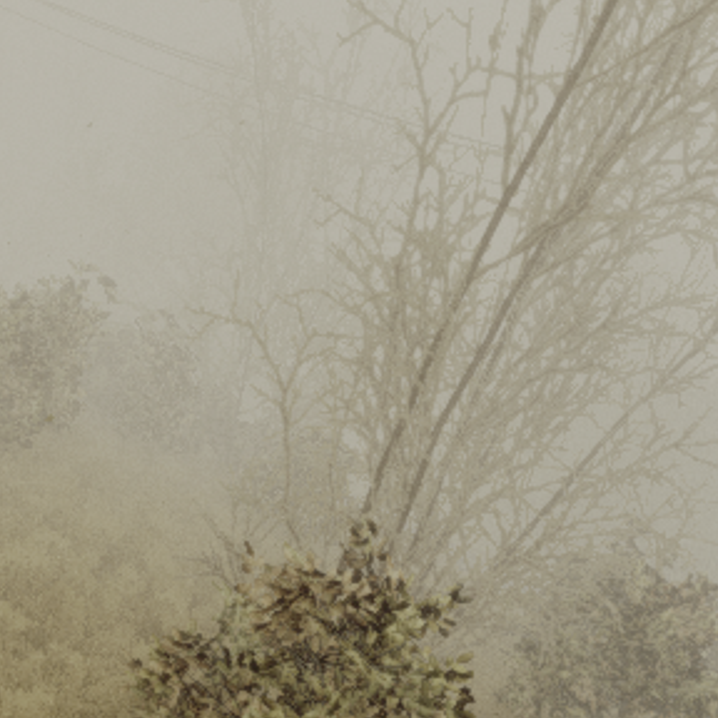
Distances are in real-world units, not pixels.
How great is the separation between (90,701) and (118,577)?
3.33 meters

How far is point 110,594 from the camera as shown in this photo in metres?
8.21

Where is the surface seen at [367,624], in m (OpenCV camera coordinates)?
(0.05, 1.86, 5.31)

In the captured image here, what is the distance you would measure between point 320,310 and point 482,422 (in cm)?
1518

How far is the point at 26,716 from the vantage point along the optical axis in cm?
508

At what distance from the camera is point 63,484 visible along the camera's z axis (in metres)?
11.8

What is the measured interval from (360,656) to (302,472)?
12.8 meters

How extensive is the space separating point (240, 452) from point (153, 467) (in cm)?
457

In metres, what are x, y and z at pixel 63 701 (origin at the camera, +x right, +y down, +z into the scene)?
(-2.42, 2.81, 6.04)

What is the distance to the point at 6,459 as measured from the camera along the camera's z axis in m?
12.5

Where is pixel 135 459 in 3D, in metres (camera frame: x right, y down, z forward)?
(-5.01, 2.34, 17.35)

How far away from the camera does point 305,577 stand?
4866mm

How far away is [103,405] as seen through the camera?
22305 mm

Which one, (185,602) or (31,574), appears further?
(185,602)

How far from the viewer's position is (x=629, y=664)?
10886 millimetres
